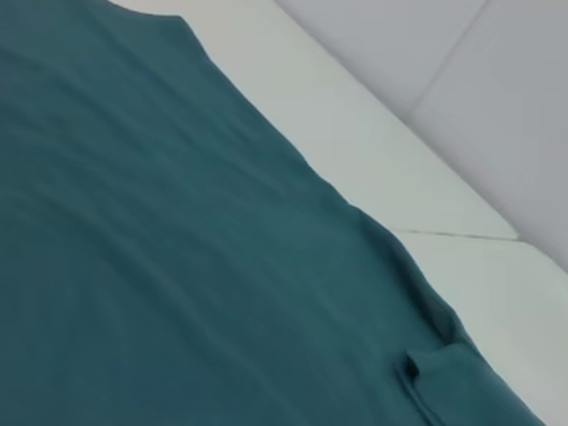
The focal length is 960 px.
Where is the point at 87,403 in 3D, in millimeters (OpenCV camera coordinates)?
(-77, 75, 378)

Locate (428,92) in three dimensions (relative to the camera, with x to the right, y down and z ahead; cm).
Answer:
(15.7, -13.1, 104.6)

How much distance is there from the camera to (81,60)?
676 millimetres

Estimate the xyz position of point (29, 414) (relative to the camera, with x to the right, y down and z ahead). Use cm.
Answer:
(-9.4, 7.4, 35.5)

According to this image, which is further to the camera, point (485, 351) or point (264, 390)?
point (485, 351)

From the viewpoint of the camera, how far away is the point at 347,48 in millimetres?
1118

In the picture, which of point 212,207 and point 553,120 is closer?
point 212,207

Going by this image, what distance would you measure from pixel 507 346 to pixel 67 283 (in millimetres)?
361

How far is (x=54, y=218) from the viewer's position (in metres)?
0.481

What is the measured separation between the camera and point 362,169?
837mm

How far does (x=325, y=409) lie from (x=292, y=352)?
41mm

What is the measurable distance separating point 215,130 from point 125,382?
33.5 centimetres

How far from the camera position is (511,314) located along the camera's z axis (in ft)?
2.437

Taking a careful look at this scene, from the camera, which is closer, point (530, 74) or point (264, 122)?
point (264, 122)

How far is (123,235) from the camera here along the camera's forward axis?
1.660ft

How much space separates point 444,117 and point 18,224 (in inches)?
25.75

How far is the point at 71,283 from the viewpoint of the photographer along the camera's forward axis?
0.443 metres

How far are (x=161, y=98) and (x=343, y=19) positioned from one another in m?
0.471

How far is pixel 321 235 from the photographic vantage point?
653mm

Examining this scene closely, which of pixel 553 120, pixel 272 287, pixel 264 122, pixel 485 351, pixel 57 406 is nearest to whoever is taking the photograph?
pixel 57 406

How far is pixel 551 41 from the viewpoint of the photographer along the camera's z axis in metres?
0.959

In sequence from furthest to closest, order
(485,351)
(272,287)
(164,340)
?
(485,351)
(272,287)
(164,340)

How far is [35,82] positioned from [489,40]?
551mm
